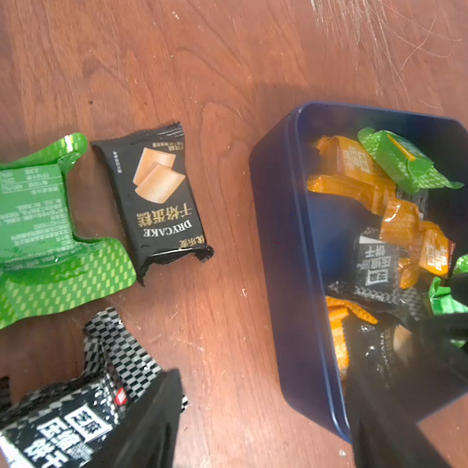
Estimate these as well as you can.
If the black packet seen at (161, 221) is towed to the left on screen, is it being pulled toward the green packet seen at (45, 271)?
yes
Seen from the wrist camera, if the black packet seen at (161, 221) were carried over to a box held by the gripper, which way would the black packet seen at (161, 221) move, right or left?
right
